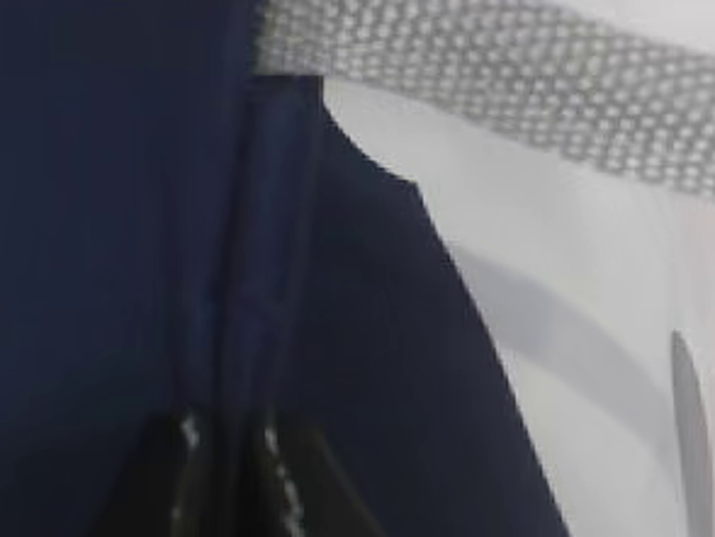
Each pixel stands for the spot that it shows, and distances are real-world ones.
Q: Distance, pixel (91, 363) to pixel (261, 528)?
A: 3.4cm.
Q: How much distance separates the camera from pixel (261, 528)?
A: 9.8cm.
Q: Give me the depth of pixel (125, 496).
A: 9.8cm.
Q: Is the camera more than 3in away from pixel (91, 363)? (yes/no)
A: Yes.
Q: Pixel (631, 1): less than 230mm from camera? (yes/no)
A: No.
